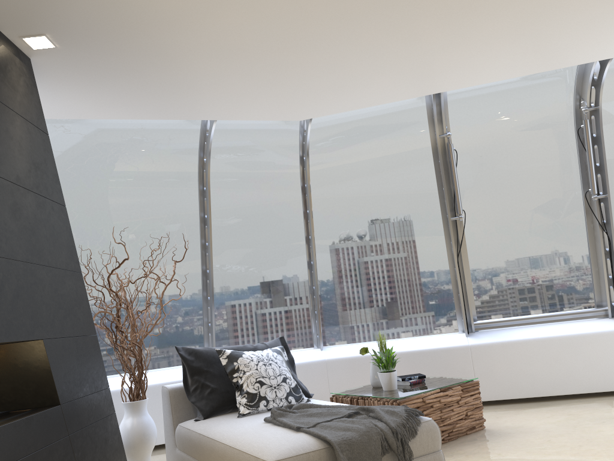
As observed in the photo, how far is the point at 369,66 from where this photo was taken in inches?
158

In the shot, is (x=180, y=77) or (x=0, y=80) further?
(x=180, y=77)

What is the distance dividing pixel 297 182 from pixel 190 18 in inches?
123

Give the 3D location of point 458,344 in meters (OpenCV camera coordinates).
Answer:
(1.59, 1.20, 5.59)

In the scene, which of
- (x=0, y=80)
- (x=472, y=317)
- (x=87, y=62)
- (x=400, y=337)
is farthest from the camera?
(x=400, y=337)

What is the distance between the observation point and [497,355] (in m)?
5.47

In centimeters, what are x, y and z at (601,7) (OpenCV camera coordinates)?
(196, -148, 354)

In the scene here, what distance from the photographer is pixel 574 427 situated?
4248 millimetres

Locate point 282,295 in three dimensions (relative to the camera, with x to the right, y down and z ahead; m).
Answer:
(-0.29, 0.75, 6.20)

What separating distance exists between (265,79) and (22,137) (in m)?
1.73

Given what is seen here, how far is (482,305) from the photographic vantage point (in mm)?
5982

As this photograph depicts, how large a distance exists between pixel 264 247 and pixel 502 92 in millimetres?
3010

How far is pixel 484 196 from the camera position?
5.80m

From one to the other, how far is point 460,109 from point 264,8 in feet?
10.1

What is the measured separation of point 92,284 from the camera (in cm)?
548

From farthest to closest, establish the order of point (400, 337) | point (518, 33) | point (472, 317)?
point (400, 337) → point (472, 317) → point (518, 33)

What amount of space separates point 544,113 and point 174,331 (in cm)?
455

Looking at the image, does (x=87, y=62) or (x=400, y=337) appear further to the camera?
(x=400, y=337)

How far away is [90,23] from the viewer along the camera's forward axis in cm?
305

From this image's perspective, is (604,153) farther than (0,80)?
Yes

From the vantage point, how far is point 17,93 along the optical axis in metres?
3.13

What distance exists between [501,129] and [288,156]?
7.60 ft

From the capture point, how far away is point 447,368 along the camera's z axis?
5.57 meters
